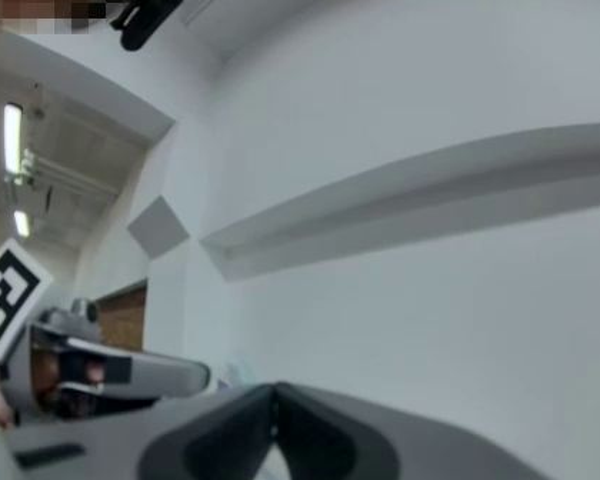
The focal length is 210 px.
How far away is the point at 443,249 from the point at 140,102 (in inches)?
54.12

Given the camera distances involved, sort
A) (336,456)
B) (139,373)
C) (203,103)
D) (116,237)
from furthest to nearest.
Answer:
(116,237), (203,103), (139,373), (336,456)

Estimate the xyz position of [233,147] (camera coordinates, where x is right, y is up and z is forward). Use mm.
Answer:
(-272, 401, 883)

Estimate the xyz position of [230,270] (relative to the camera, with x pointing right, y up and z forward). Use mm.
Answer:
(-293, -126, 874)

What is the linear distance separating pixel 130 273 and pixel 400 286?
5.294 ft

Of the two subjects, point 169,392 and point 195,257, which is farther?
point 195,257

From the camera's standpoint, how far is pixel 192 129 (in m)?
0.954

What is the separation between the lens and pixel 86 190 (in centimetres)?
207.6

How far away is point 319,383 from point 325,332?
0.513 ft

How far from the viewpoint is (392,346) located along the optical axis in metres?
0.497

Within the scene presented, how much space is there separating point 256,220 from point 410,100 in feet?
1.880

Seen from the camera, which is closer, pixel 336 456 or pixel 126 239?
pixel 336 456

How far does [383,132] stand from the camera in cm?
53.8

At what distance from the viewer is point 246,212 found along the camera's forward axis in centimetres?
68.9

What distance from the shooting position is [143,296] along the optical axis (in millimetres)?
1301

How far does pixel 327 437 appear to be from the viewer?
5.6cm

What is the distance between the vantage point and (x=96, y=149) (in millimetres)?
1927

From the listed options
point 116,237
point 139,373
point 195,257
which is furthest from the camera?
point 116,237

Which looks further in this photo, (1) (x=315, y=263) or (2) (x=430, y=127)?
(1) (x=315, y=263)

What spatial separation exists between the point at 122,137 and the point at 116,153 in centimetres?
36.3

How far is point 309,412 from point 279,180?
64.7 centimetres

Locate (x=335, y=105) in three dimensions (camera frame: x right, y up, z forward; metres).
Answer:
(0.118, 0.433, 0.662)

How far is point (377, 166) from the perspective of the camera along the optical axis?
0.511 m
